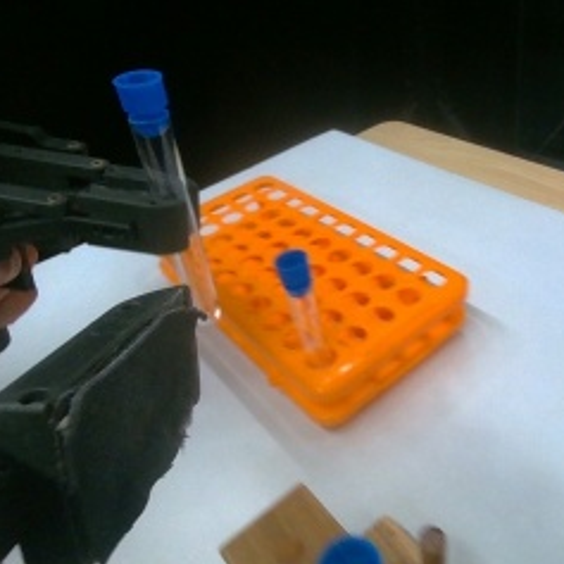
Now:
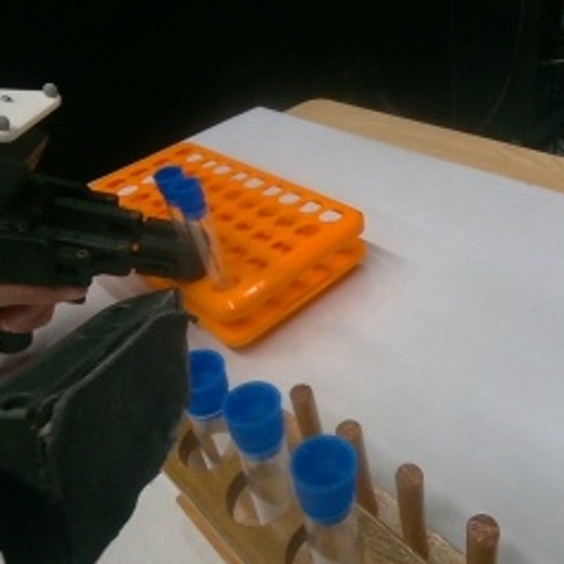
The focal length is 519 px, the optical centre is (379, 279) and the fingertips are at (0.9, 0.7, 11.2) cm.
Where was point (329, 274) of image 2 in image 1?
[427, 344]
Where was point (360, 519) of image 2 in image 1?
out of view
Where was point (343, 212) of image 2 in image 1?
[447, 276]
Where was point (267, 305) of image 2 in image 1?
[365, 382]
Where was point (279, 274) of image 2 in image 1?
[381, 349]
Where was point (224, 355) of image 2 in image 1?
[316, 436]
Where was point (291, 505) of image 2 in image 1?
out of view
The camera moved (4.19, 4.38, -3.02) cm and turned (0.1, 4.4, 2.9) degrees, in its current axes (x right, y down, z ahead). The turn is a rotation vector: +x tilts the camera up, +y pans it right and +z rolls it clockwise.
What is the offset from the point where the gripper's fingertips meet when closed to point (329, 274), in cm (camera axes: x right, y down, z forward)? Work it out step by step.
In image 1: (427, 344)
Lens distortion: small
Corrected for the turn = (427, 344) rotated by (-0.1, -4.4, -2.9) degrees = (390, 343)
Shift in y = 343 - 274 = 69 px
Pixels from centre = 343 - 279 = 64 px
Depth = (focal length · move down - pixels from centre · move ahead) / shift = (519 · 4.38 - 64 · (-3.02)) / 69 = (2273.22 - (-193.28)) / 69 = 2466.5 / 69 = 35.7 cm
Right of the camera = (x - centre x) · depth / focal length = (329 - 379) · 35.7 / 519 = -3.4 cm
Down from the camera = (y - centre y) · depth / focal length = (274 - 279) · 35.7 / 519 = -0.3 cm
Offset = (right, down, depth) - fingertips = (-3.4, -0.3, 35.7) - (0.9, 0.7, 11.2) = (-4.3, -1.0, 24.5) cm
Would closing now pinch that exact spot? no
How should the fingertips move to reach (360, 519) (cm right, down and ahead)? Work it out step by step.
In image 1: out of view, so can't triangulate
Depth by eye ≈ 15.4 cm
Right of the camera = (x - centre x) · depth / focal length = (360 - 379) · 15.4 / 519 = -0.6 cm
Down from the camera = (y - centre y) · depth / focal length = (519 - 279) · 15.4 / 519 = 7.1 cm
Offset = (right, down, depth) - fingertips = (-0.6, 7.1, 15.4) - (0.9, 0.7, 11.2) = (-1.5, 6.4, 4.2) cm
Would closing now pinch that exact spot? no
